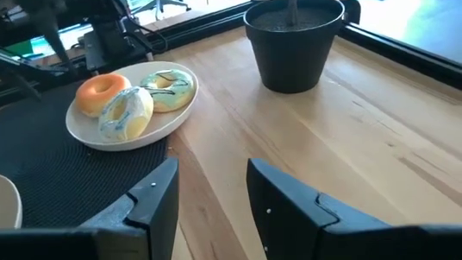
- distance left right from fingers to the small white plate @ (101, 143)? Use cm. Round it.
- left by 12 cm
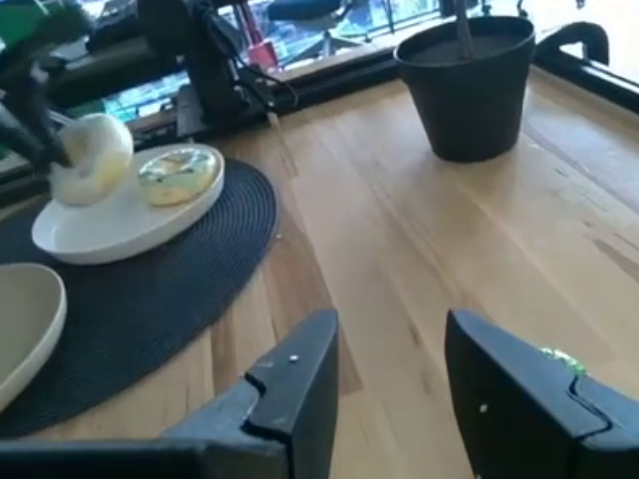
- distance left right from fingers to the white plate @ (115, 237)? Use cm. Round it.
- left by 23 cm
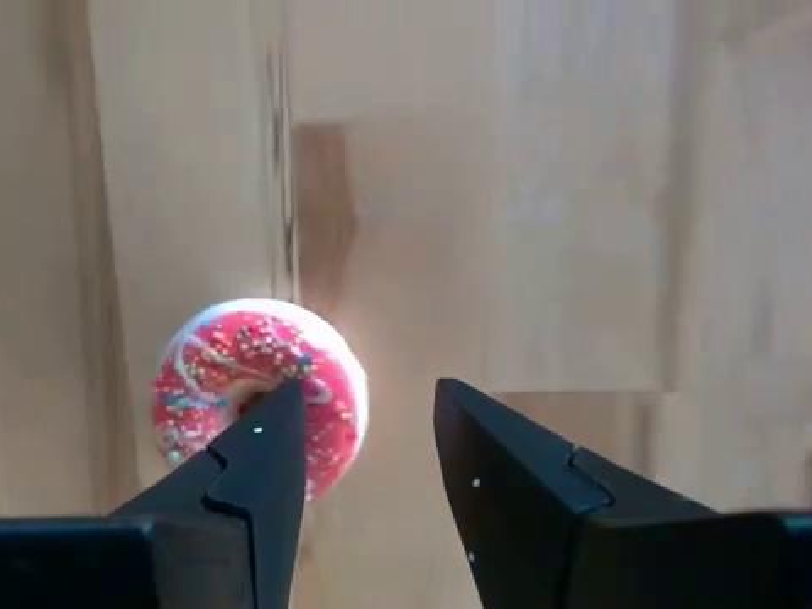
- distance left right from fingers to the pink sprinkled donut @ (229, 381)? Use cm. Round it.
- left by 3 cm
